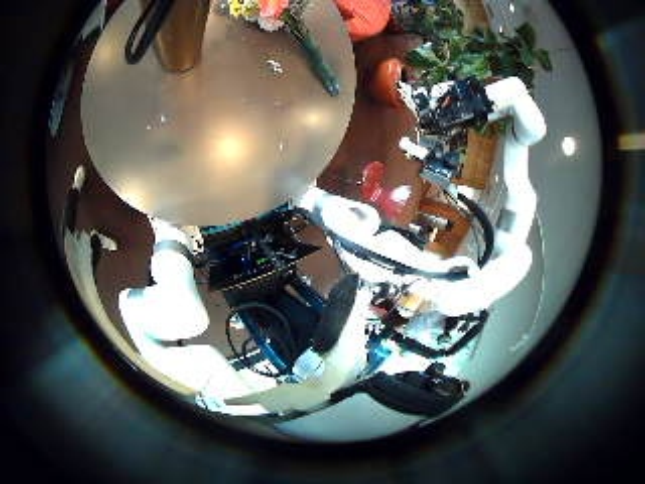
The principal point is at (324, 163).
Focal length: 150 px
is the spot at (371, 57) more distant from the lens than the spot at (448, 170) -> yes
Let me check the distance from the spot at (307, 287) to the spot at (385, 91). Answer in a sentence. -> The real-world distance between the spot at (307, 287) and the spot at (385, 91) is approximately 1.973 m.
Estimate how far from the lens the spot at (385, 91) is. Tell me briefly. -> The camera depth at the spot at (385, 91) is 1.643 m.
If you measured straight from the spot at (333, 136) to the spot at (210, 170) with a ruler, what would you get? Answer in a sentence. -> The spot at (333, 136) and the spot at (210, 170) are 0.409 m apart.
